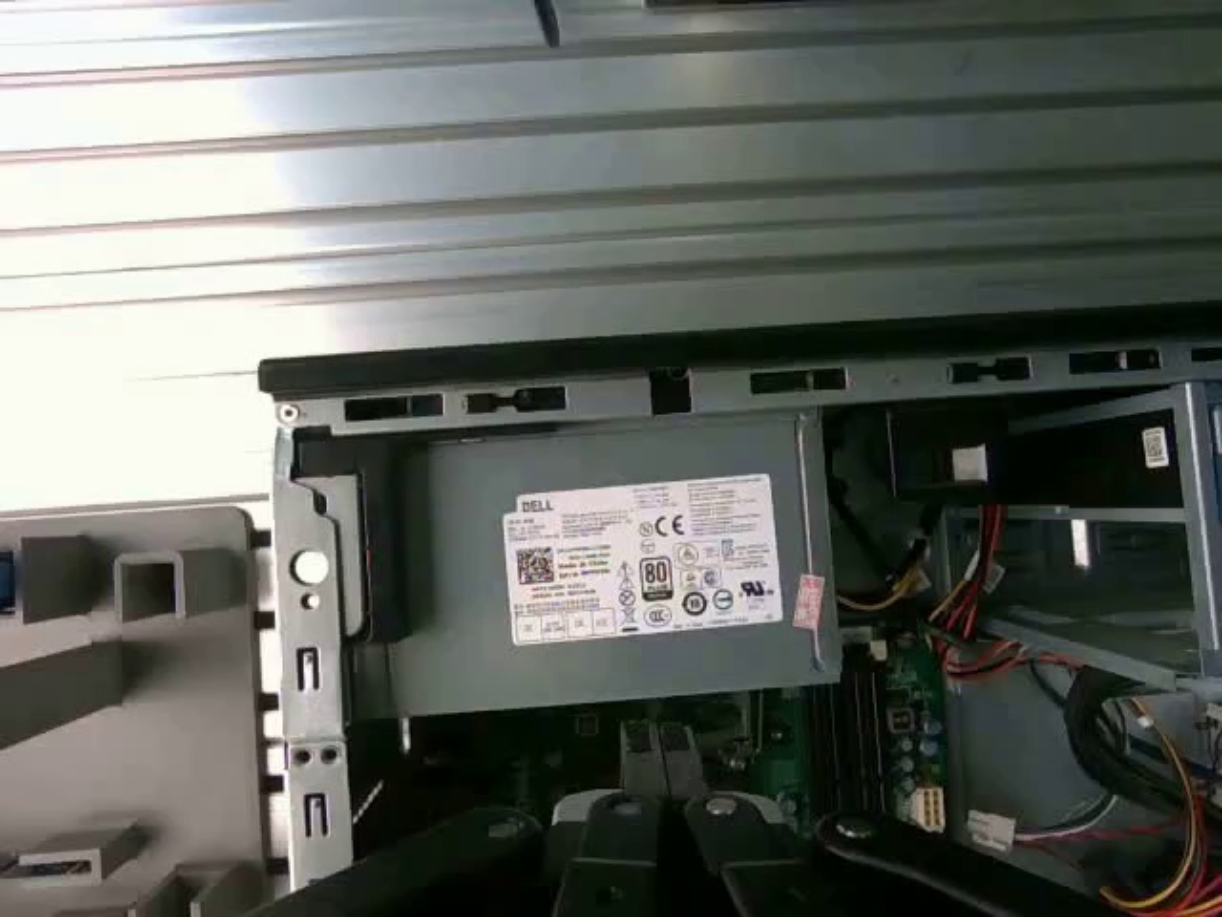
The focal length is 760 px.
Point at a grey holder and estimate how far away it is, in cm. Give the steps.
Position in the image: (197, 581)
Edges: (176, 551), (180, 618)
Apparent size = sqrt((180 - 176)^2 + (618 - 551)^2) = 67 px
True size: about 2.9 cm
Depth = focal length * true size / apparent size = 760 * 2.9 / 67 = 32.9 cm
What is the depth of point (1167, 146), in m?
0.392
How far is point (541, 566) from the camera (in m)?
0.215
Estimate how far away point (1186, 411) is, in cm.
21.5
